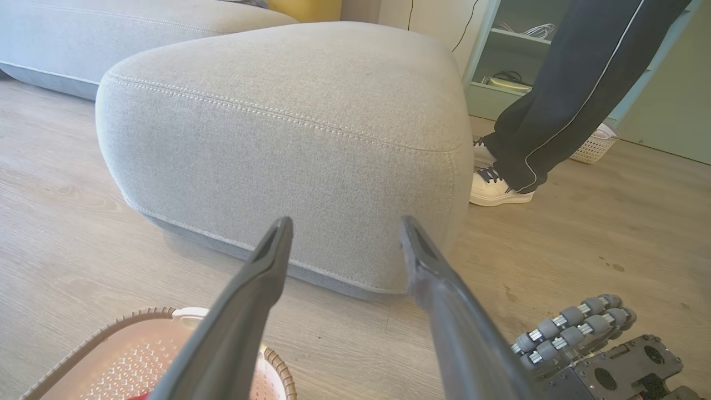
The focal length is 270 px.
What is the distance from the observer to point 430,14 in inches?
55.28

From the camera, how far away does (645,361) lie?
31.4 cm

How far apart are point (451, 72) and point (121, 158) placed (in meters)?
0.611

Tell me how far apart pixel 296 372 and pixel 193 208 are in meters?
0.294

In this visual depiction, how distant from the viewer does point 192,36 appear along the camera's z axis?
2.313 ft

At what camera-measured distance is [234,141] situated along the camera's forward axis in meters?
0.335

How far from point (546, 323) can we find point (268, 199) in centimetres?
39.2

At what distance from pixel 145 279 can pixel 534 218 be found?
100.4 cm

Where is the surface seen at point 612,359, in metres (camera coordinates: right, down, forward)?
(0.315, 0.204, 0.310)

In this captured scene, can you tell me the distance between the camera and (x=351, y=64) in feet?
1.367

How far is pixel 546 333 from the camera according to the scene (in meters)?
0.333

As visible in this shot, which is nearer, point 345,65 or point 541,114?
point 345,65

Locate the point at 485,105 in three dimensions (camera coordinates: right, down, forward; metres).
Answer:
(0.729, -0.476, 1.501)

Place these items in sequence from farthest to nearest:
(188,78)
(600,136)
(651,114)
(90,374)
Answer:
(651,114) > (600,136) > (188,78) > (90,374)

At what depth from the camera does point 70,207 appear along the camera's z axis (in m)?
0.574

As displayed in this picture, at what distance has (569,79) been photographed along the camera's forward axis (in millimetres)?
596

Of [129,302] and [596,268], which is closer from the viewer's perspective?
[129,302]

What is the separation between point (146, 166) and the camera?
0.389 metres

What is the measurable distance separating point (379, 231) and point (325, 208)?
0.074 m

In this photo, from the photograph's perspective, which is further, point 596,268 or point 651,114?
point 651,114

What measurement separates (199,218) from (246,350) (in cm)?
41.9

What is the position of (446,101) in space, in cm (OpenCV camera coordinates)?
(13.6, -13.1, 39.8)

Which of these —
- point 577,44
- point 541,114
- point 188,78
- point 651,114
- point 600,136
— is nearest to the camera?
point 188,78
